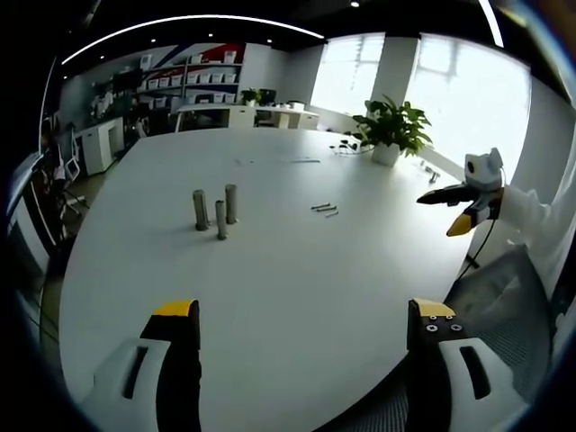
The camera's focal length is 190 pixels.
the point at (233,100)/the point at (308,76) farther from lens:
The point at (233,100)
the point at (306,122) camera distance:
3.11 m
the point at (357,268)/the point at (192,77) closer to camera:
The point at (357,268)
the point at (249,271) z distance from camera:
0.24 m
the point at (184,97) distance from viewpoint:
3.48 m
3D distance between the point at (357,268) and the point at (306,122):
3.37 m
